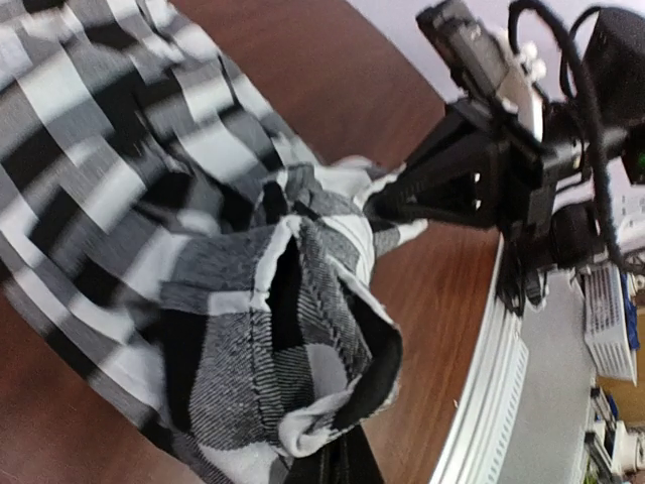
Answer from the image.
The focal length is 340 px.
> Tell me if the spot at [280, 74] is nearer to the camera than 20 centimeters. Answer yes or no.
no
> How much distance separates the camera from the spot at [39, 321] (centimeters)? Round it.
It's 14 centimeters away.
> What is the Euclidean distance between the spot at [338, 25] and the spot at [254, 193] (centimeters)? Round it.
Roughly 33 centimeters in a straight line.
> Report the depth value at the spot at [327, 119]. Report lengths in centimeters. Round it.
Looks like 32 centimeters.
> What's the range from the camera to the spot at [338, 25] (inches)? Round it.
Looks like 16 inches.
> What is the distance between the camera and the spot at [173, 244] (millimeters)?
About 184 millimeters from the camera.
